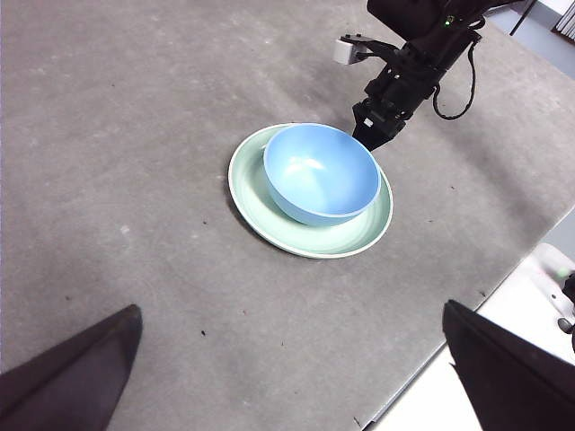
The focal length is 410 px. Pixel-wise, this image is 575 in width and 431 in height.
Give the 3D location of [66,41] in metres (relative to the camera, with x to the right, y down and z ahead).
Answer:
(-0.312, -0.239, 0.561)

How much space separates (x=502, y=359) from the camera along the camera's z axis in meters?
0.09

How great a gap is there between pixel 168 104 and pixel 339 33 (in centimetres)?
36.6

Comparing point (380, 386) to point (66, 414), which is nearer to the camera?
point (66, 414)

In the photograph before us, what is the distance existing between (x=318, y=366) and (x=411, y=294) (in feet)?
0.46

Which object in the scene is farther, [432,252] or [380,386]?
[432,252]

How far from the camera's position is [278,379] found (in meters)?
0.37

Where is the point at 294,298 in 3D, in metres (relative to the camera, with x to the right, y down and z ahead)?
(0.000, 0.085, 0.416)

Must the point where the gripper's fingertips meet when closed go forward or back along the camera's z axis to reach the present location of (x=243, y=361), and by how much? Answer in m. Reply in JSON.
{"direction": "forward", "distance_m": 0.246}

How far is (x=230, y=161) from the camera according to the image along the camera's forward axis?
50.5 centimetres

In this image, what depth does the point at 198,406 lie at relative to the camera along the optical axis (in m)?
0.34

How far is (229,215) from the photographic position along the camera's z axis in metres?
0.46

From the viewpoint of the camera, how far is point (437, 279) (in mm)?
474

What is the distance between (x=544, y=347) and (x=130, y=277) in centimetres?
44.5

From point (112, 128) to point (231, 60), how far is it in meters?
0.22

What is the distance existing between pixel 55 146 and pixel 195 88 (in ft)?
0.65

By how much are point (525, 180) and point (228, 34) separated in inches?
20.23

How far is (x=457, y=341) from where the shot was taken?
11.0cm

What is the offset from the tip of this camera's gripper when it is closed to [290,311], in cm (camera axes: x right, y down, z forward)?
(-0.5, 6.6, 28.5)

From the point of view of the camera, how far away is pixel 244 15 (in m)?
0.70

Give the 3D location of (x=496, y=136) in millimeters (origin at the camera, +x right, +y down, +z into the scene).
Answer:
(330, -131, 669)

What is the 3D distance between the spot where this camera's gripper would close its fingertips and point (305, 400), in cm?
27.5

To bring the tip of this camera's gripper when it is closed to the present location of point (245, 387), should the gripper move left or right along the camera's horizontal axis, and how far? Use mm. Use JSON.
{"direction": "left", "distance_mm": 43}

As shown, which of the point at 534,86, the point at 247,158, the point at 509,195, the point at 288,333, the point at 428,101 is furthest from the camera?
the point at 534,86

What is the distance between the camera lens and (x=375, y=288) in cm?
44.8

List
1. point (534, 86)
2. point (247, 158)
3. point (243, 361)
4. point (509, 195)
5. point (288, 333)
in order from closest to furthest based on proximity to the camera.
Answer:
point (243, 361) < point (288, 333) < point (247, 158) < point (509, 195) < point (534, 86)

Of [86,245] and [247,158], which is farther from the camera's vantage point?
[247,158]
